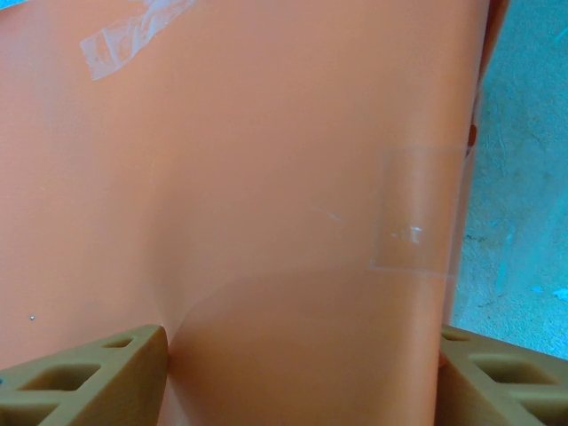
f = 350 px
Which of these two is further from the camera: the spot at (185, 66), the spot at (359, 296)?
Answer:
spot at (185, 66)
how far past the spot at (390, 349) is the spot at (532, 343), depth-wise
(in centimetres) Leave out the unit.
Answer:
5.1
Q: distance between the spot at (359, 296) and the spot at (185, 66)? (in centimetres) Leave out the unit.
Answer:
7.7
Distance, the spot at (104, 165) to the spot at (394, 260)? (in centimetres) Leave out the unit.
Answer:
9.2
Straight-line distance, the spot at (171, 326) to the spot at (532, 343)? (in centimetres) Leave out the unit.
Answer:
11.7
